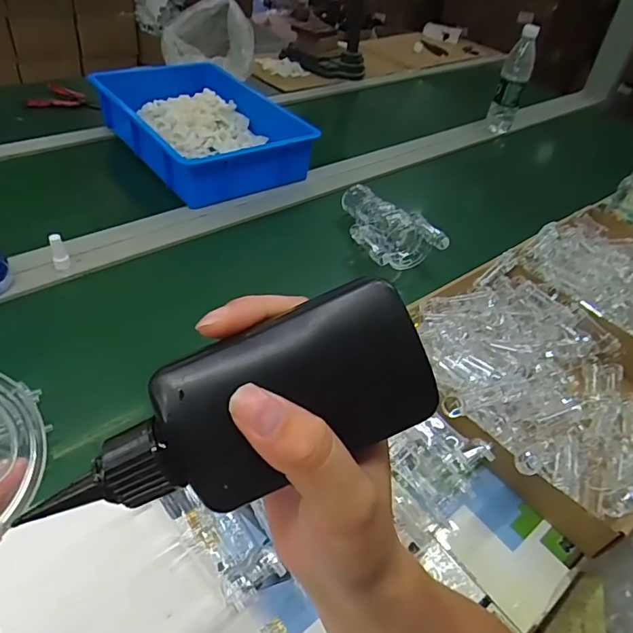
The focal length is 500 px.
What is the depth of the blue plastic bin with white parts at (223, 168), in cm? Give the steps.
Edges: (93, 73), (277, 187)
Physical size ≈ 41.6 cm
Apparent size = √((277 − 93)² + (187 − 73)²) = 216 px
Depth = focal length × physical size ÷ apparent size = 500 × 41.6 ÷ 216 = 96.3 cm
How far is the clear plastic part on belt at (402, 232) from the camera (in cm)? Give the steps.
Edges: (343, 193), (425, 258)
Physical size ≈ 17.1 cm
Apparent size = √((425 − 343)² + (258 − 193)²) = 105 px
Depth = focal length × physical size ÷ apparent size = 500 × 17.1 ÷ 105 = 81.4 cm
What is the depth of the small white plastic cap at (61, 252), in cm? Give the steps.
Edges: (54, 233), (63, 270)
Physical size ≈ 5.2 cm
Apparent size = √((63 − 54)² + (270 − 233)²) = 38 px
Depth = focal length × physical size ÷ apparent size = 500 × 5.2 ÷ 38 = 68.4 cm
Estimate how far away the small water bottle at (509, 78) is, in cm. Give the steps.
Edges: (532, 23), (495, 133)
Physical size ≈ 28.5 cm
Apparent size = √((532 − 495)² + (133 − 23)²) = 116 px
Depth = focal length × physical size ÷ apparent size = 500 × 28.5 ÷ 116 = 122.8 cm
